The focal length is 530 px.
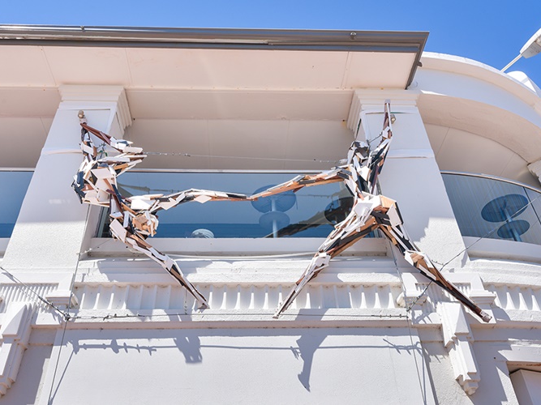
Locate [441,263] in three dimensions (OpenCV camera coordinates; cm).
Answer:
(195, 70, 605)

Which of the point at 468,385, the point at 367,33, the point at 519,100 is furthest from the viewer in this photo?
the point at 519,100

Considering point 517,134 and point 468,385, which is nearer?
point 468,385

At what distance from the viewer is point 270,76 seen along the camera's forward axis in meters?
8.01

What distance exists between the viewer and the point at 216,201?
6.54m

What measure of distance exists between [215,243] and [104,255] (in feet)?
4.36

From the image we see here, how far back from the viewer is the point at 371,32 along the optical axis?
7612 mm

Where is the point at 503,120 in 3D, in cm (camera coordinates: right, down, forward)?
(399, -141, 908)

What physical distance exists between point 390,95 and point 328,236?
3018 mm

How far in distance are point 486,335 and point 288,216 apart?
264 cm

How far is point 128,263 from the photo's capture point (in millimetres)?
5997

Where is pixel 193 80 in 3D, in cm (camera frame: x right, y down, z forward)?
(-116, -185, 801)

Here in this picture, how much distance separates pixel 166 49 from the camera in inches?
300

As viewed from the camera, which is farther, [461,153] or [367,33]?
[461,153]

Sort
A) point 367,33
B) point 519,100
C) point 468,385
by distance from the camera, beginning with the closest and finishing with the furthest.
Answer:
point 468,385
point 367,33
point 519,100

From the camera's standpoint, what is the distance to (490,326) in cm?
548

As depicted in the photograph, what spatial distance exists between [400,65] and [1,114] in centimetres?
639

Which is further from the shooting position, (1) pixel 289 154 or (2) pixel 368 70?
(1) pixel 289 154

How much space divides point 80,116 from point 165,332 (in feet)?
10.5

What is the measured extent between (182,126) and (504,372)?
19.7 ft

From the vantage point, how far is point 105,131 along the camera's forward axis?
284 inches

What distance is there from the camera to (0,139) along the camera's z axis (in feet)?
30.4

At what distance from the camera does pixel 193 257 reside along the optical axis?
628 centimetres
